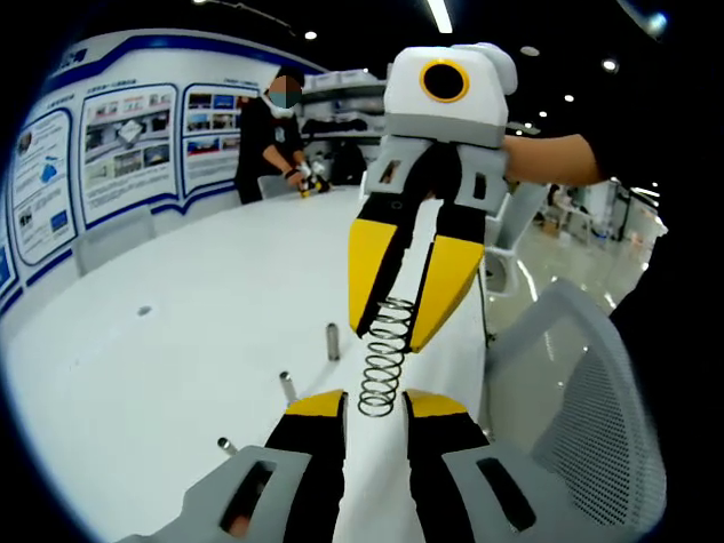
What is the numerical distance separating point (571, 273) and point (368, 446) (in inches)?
131.85

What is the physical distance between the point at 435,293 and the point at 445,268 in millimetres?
11

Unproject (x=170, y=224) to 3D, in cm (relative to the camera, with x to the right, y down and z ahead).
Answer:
(-172.0, -43.2, 165.1)

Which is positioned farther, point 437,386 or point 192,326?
point 192,326

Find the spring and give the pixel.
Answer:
[386,354]

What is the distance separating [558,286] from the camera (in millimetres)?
228

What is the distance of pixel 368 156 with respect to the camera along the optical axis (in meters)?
2.37

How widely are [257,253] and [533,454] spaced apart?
690mm

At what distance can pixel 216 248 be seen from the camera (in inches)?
24.99

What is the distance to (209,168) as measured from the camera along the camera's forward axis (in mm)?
1852

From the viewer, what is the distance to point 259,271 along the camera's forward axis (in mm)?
515

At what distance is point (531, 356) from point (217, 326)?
1.536 ft

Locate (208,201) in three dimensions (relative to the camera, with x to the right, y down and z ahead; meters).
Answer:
(-1.510, -0.693, 1.971)

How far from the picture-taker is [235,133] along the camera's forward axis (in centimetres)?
195.5

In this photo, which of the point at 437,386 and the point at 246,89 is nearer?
the point at 437,386

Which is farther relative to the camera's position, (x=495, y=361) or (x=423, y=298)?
(x=495, y=361)

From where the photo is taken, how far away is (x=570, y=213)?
3608mm

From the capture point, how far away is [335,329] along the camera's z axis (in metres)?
0.28
